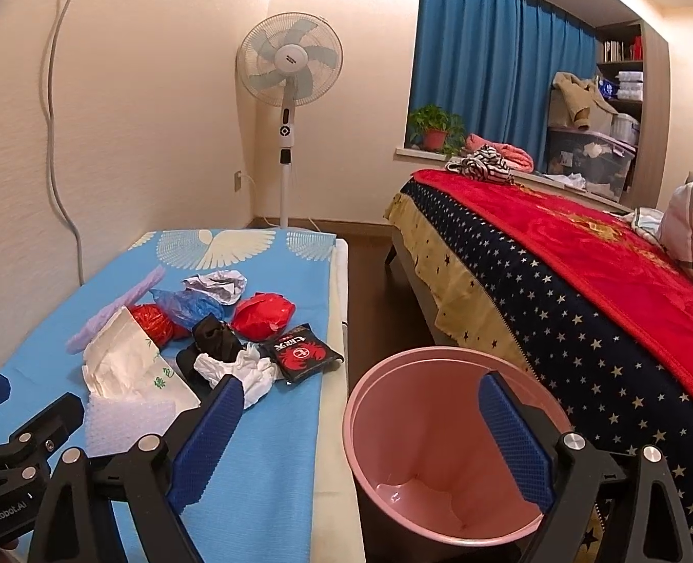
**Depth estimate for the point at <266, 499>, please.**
18.4 centimetres from the camera.

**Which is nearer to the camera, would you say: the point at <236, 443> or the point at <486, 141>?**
Closer: the point at <236, 443>

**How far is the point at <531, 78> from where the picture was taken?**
The depth is 180.2 centimetres.

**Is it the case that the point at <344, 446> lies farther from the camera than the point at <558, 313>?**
No.

